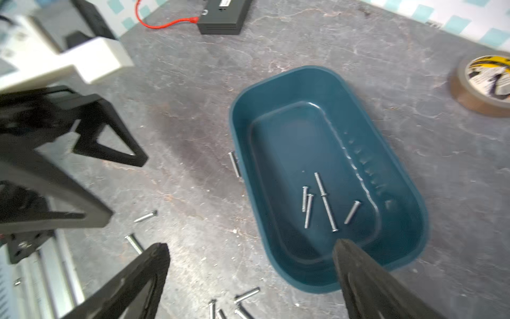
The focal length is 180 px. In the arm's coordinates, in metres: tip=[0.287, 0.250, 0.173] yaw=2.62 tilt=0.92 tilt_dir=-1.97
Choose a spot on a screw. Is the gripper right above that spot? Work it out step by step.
Screw: pixel (153, 213)
Going straight down, the gripper lands at: (266, 251)
Offset right in the picture ~ -0.186 m
Offset up in the picture ~ 0.047 m
Picture right, in the arm's axes = (cos(yaw), sin(yaw)) = (cos(2.62), sin(2.62)) = (-0.867, 0.498)
Picture up, in the arm's axes = (-sin(yaw), cos(yaw)) = (-0.498, -0.867)
Move = offset right * picture right + offset up * picture up = -0.186 * (-0.867, 0.498) + 0.047 * (-0.498, -0.867) = (0.138, -0.133) m
Goal = tip + move = (0.287, 0.250) + (0.138, -0.133) = (0.425, 0.117) m
Distance to move = sqrt(0.138**2 + (-0.133)**2) = 0.192 m
Lined up (within 0.02 m)? 0.192 >= 0.02, so no
